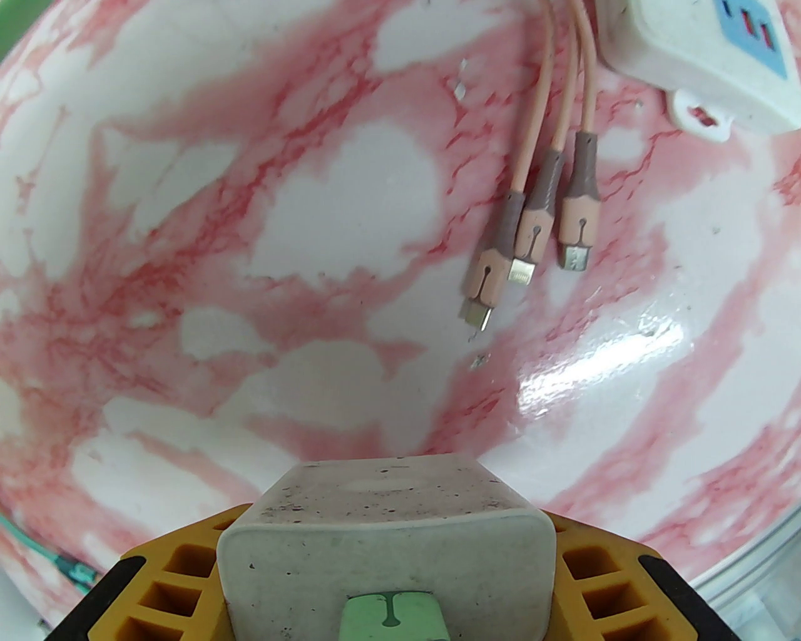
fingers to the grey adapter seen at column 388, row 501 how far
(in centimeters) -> about 2.8 cm
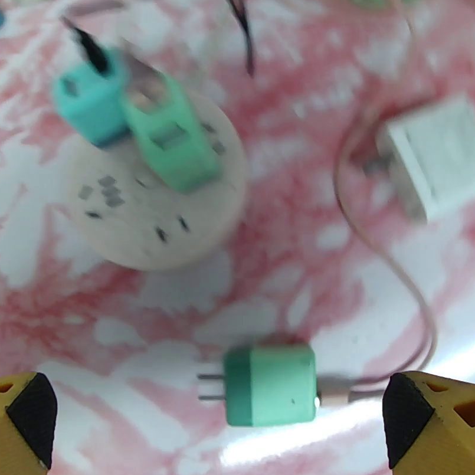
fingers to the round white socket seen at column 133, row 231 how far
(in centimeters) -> about 12.1 cm
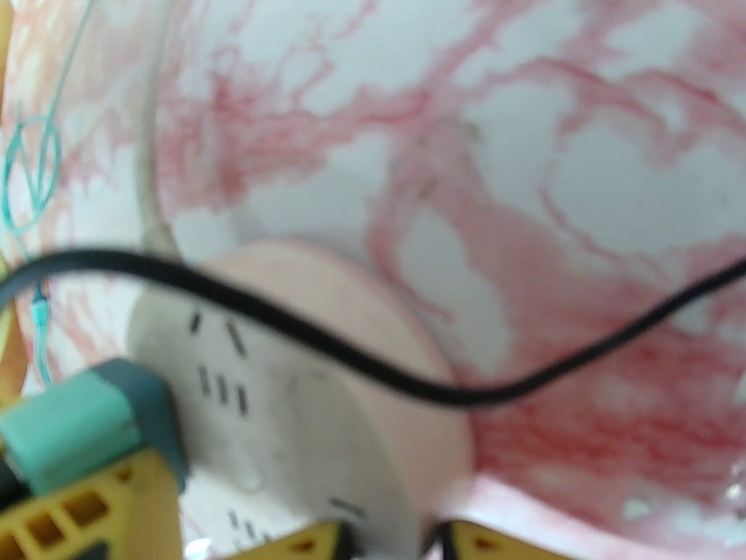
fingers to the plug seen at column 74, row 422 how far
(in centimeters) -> about 7.9 cm
